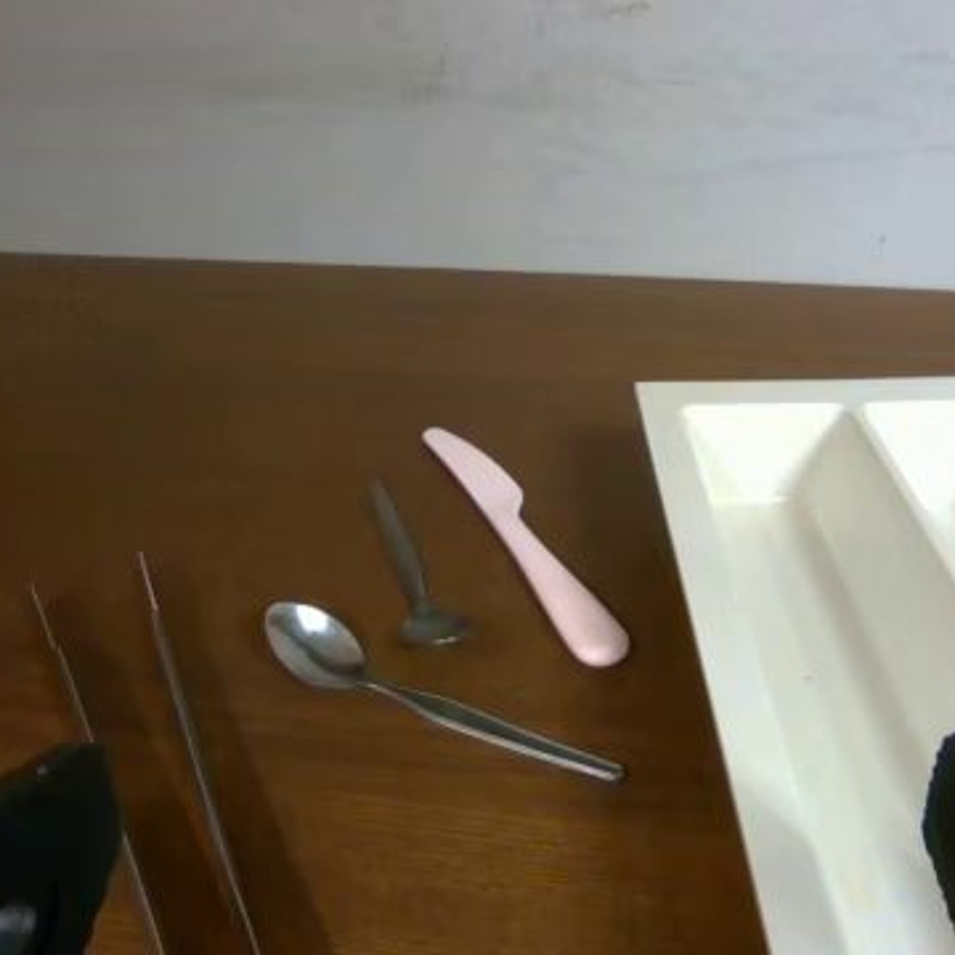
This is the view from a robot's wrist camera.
- How far ahead of your fingertips is the tray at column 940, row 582, counting only the way the gripper faces?
- 18 centimeters
